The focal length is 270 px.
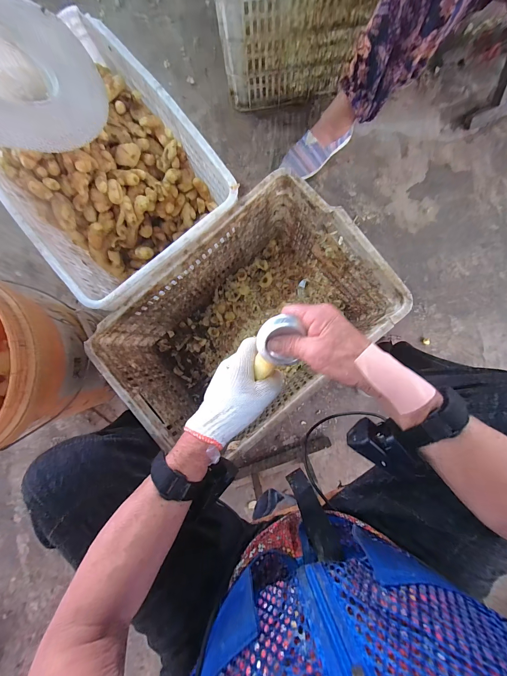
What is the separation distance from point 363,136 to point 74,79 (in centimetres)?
70.7

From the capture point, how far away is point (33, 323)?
450 millimetres

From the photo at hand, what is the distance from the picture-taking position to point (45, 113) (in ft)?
1.624

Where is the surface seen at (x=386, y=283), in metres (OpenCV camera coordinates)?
(0.243, -0.100, 0.489)

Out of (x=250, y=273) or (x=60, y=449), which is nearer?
(x=60, y=449)

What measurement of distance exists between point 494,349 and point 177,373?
87.5 centimetres

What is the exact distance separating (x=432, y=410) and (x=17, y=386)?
1.813 feet

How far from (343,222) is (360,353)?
0.330m

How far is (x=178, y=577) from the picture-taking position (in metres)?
0.329

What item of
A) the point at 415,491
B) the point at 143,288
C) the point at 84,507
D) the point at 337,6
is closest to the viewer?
the point at 84,507

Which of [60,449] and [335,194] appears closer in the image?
[60,449]

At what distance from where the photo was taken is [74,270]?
0.531 m

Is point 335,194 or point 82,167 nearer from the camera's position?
point 82,167

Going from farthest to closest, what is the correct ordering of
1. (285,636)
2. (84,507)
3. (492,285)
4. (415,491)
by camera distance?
(492,285) > (415,491) > (84,507) > (285,636)

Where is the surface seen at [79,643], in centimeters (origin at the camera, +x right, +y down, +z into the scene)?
(-13.8, 24.2, 21.2)

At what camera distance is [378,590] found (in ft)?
0.739

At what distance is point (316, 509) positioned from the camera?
352 millimetres

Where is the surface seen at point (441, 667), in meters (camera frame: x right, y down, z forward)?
(0.122, 0.214, 0.173)

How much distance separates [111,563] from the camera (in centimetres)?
24.7

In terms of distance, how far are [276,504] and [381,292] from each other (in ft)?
1.663

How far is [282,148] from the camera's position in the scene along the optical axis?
783mm

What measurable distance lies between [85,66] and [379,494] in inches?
36.81

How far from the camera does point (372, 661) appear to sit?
18.0cm
